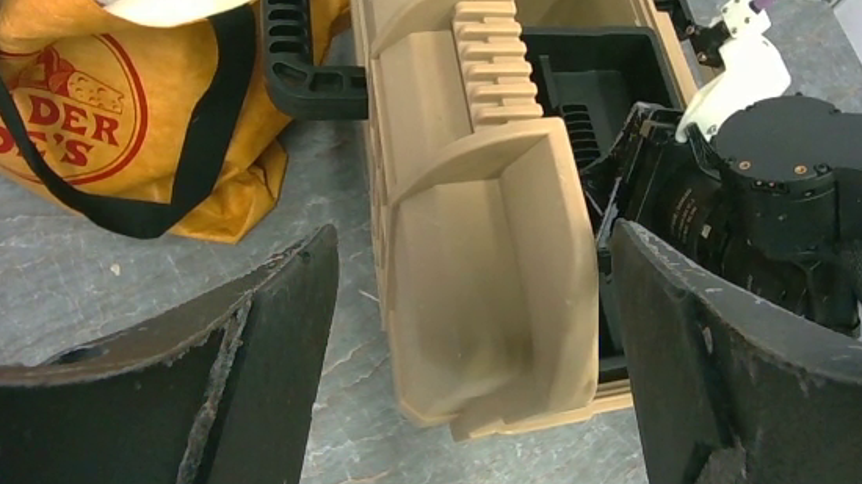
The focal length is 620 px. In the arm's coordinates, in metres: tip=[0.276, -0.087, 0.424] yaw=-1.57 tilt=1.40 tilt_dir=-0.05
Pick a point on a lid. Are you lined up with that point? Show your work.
Lid: at (481, 231)
Where the gripper would land if lowered straight down: (456, 270)
Gap right in the picture: about 0.007 m
Gap up in the picture: about 0.011 m
Picture right, in the arm's axes = (cos(yaw), sin(yaw)) = (cos(-1.57), sin(-1.57)) = (0.001, -1.000)
Picture up, in the arm's axes = (-sin(yaw), cos(yaw)) = (1.000, 0.001)
Move = gap right * picture right + gap up * picture up = 0.007 * (0.001, -1.000) + 0.011 * (1.000, 0.001) = (0.011, -0.007) m
Goal = tip + move = (0.276, -0.087) + (0.011, -0.007) = (0.287, -0.094) m
Length of the move = sqrt(0.011^2 + (-0.007)^2) = 0.013 m
Lined up (within 0.02 m)? 0.013 < 0.02, so yes
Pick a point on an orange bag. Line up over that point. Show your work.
Orange bag: at (148, 127)
Where the gripper would land if lowered straight down: (456, 270)
Gap right in the picture: about -0.176 m
Gap up in the picture: about 0.192 m
Picture right, in the arm's axes = (cos(yaw), sin(yaw)) = (cos(-1.57), sin(-1.57)) = (0.001, -1.000)
Picture up, in the arm's axes = (-sin(yaw), cos(yaw)) = (1.000, 0.001)
Move = gap right * picture right + gap up * picture up = -0.176 * (0.001, -1.000) + 0.192 * (1.000, 0.001) = (0.192, 0.176) m
Goal = tip + move = (0.276, -0.087) + (0.192, 0.176) = (0.468, 0.089) m
Length of the move = sqrt(0.192^2 + 0.176^2) = 0.260 m
Already lined up (within 0.02 m)? 0.260 >= 0.02, so no
